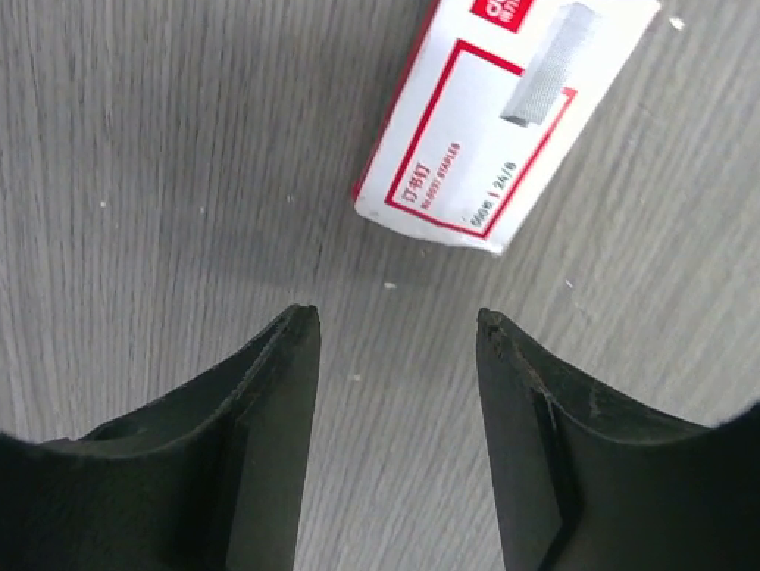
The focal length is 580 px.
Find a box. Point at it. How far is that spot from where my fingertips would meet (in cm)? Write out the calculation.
Where the fingertips would meet: pixel (395, 319), depth ≈ 14.9 cm
Box: pixel (519, 50), depth ≈ 11.4 cm
Ahead = object depth - fingertip depth = 11.4 - 14.9 = -3.5 cm
Right of the fingertips ≈ 2.5 cm
Down from the fingertips ≈ -5.7 cm
Total distance = √(ahead² + right² + down²) = √((-3.5)² + 2.5² + (-5.7)²) = 7.1 cm
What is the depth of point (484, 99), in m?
0.121
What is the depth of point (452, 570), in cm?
22.1
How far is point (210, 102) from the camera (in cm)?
13.7
